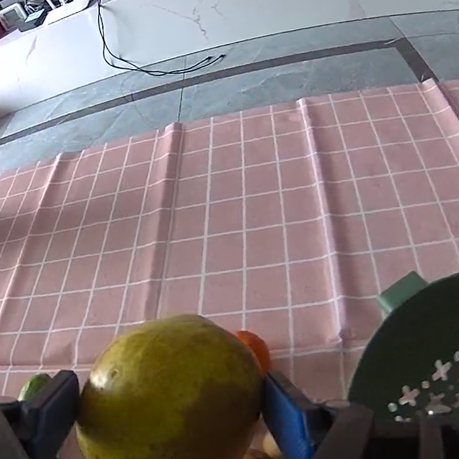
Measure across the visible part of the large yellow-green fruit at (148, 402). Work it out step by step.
Real size ≈ 5.2 cm
Edge pixels: (80, 401), (260, 406)
Size in the image = √((260 - 80)² + (406 - 401)²) = 180 px
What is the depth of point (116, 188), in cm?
54.2
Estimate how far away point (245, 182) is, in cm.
47.1
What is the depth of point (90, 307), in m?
0.440
